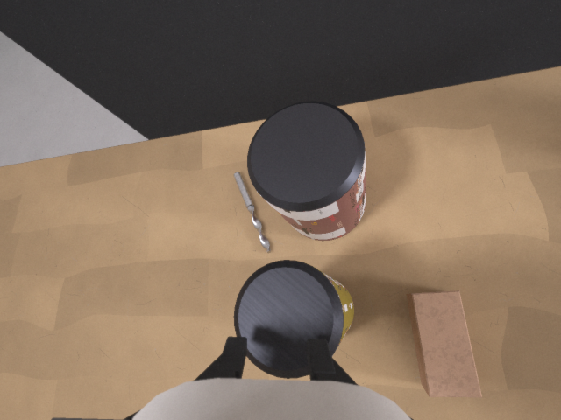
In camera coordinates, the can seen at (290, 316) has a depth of 14 centimetres.
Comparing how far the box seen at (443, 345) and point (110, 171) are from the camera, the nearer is the box seen at (443, 345).
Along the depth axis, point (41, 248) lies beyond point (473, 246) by 11 centimetres.
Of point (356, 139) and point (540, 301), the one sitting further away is point (540, 301).
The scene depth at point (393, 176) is 28 centimetres.
